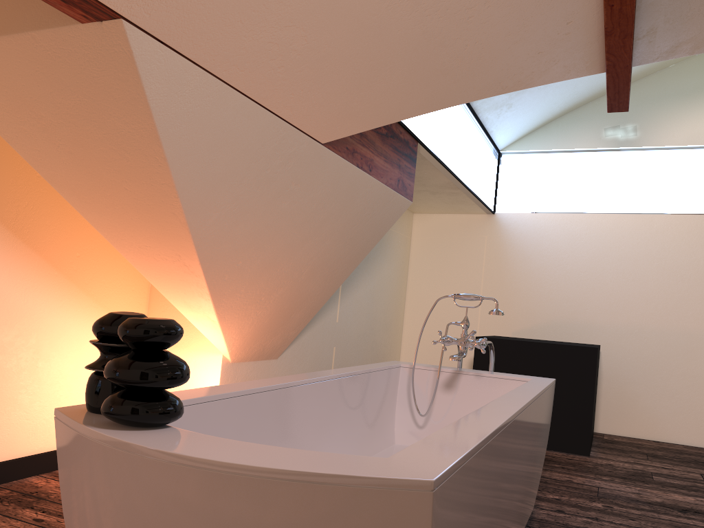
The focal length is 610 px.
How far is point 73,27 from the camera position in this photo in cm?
154

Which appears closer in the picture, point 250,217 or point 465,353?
point 250,217

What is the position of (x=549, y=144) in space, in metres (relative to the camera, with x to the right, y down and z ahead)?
(1.84, -1.34, 5.66)

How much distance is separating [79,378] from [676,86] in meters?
5.24

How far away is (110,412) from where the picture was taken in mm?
1092

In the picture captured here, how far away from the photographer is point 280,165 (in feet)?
7.72

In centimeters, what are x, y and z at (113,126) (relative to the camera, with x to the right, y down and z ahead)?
(-72, -49, 183)

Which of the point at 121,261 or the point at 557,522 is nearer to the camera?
the point at 557,522

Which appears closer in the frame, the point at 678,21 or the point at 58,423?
the point at 58,423

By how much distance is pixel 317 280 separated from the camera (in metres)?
3.38

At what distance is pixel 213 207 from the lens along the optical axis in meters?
2.24

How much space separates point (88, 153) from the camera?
1989mm

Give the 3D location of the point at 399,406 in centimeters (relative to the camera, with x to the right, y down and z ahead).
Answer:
(23, 57, 294)

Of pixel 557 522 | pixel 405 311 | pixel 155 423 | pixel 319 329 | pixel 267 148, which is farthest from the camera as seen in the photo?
pixel 405 311

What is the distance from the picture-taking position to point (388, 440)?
280cm

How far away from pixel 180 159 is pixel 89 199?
0.52m

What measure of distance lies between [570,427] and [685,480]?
30.7 inches

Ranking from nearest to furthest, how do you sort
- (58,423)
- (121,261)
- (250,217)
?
(58,423) < (250,217) < (121,261)

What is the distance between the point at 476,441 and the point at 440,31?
1423 millimetres

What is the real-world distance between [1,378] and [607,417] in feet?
15.2

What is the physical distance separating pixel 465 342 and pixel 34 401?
80.0 inches

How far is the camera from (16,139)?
2034 millimetres

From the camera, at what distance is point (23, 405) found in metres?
2.82
